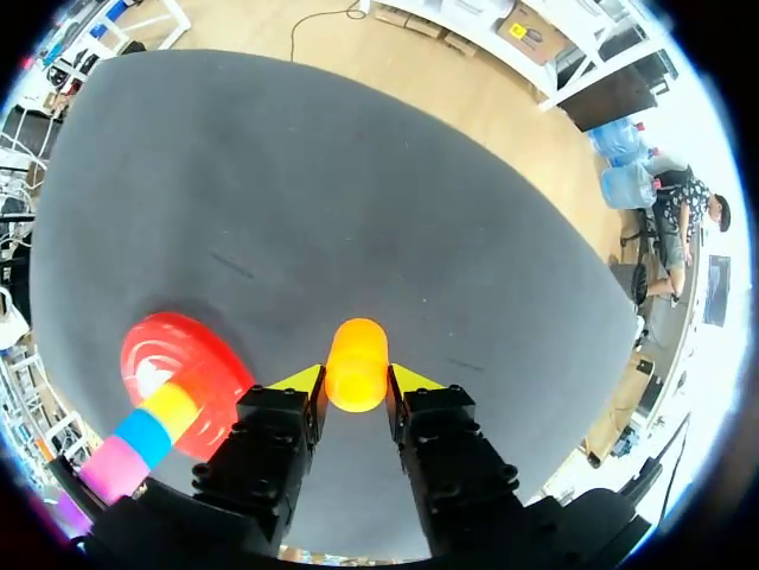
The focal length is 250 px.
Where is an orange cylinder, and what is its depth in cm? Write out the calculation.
Pixel: (357, 361)
Endpoints: (326, 362), (386, 368)
Size in pixels = √((386 - 326)² + (368 - 362)²) = 60 px
Real size ≈ 3.0 cm
Depth = focal length · real size / size in pixels = 250 · 3.0 / 60 = 12.5 cm
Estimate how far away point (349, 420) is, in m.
0.212
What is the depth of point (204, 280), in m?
0.185
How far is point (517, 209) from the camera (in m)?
0.202
